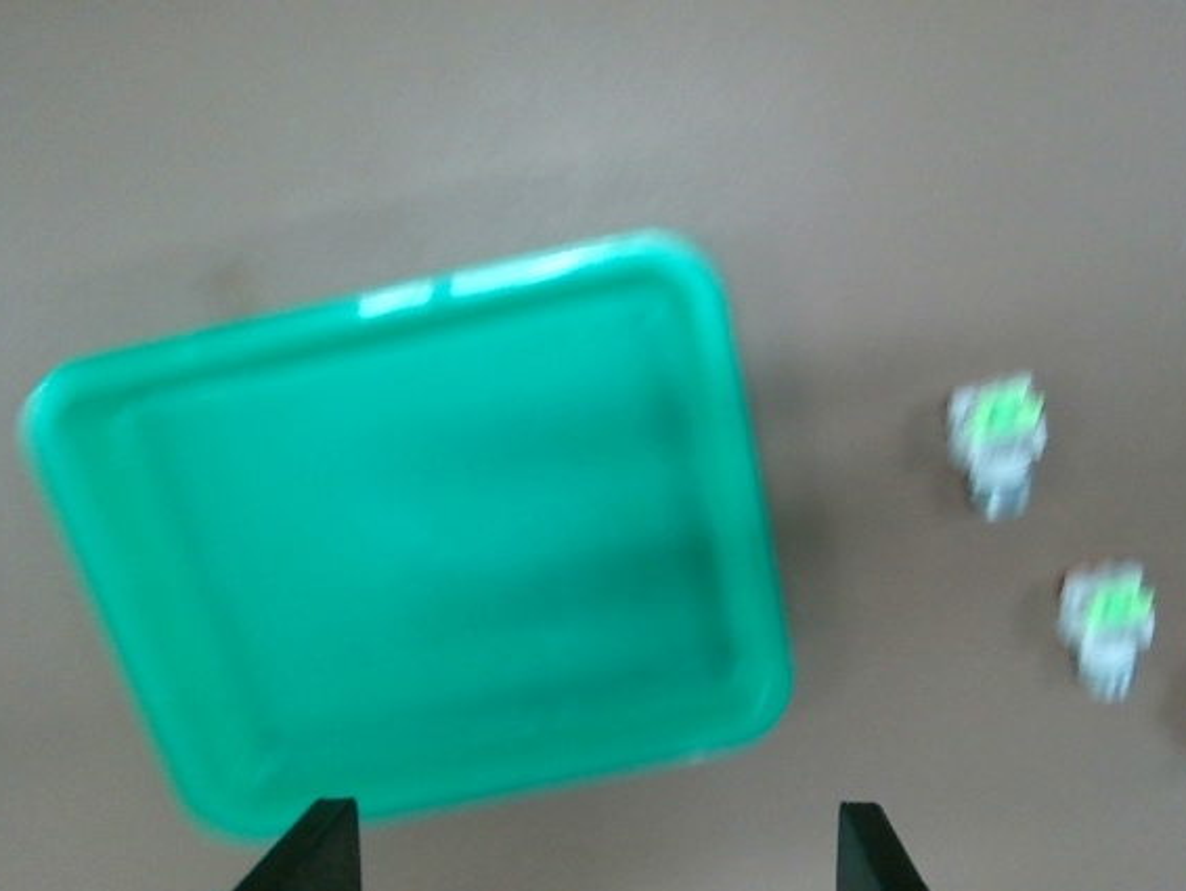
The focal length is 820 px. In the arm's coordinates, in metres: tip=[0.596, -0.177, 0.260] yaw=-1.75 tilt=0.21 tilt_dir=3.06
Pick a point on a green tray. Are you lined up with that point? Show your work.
Green tray: pixel (420, 544)
Where the gripper would land: (619, 478)
Gap right in the image ≈ -0.108 m
Gap up in the image ≈ -0.034 m
Image right, in the arm's axes = (cos(yaw), sin(yaw)) = (cos(-1.75), sin(-1.75)) = (-0.178, -0.984)
Image up, in the arm's axes = (-sin(yaw), cos(yaw)) = (0.984, -0.178)
Move = gap right × image right + gap up × image up = -0.108 × (-0.178, -0.984) + (-0.034) × (0.984, -0.178) = (-0.014, 0.112) m
Target = tip + move = (0.596, -0.177) + (-0.014, 0.112) = (0.582, -0.065) m
Length of the move = √((-0.014)² + 0.112²) = 0.113 m
Lined up (within 0.02 m)? 0.113 ≥ 0.02, so no
